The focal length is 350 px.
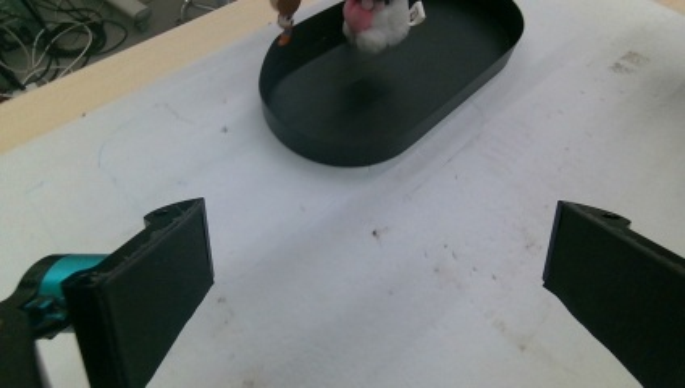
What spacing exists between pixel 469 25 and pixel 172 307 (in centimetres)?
42.1

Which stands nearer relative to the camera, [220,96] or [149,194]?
[149,194]

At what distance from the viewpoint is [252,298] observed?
230mm

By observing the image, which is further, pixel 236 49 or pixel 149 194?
pixel 236 49

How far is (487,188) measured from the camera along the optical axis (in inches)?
11.17

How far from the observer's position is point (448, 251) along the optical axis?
0.254 metres

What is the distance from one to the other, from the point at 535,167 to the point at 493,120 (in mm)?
57

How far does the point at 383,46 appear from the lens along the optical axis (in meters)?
0.295

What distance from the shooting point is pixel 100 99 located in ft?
1.009

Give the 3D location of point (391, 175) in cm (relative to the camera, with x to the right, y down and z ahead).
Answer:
(4.0, -1.5, 28.5)

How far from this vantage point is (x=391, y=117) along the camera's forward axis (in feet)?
1.031

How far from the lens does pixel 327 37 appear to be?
357 mm

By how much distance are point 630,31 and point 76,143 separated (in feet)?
1.925

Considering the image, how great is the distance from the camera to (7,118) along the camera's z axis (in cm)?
29.2

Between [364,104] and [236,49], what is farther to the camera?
[236,49]

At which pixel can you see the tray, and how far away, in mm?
(356, 149), 266 mm

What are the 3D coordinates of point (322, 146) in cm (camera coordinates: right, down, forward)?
(-1.5, -3.6, 26.5)

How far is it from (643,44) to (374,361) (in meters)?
0.460
